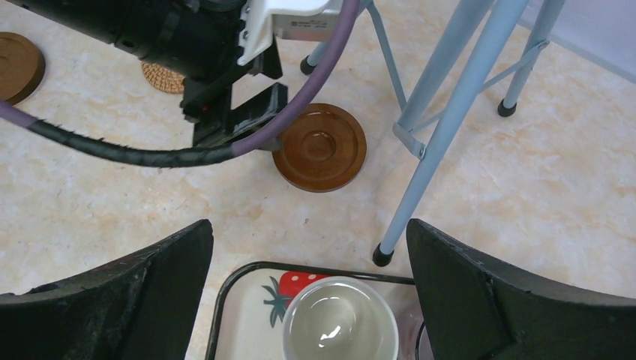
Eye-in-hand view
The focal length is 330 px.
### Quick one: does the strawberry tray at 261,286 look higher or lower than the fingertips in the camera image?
Lower.

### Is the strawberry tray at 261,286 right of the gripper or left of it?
Left.

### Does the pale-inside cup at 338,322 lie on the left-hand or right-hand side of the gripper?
Right.

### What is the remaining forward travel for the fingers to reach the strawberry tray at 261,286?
5.1 centimetres.

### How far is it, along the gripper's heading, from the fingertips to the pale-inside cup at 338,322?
2.1 centimetres.

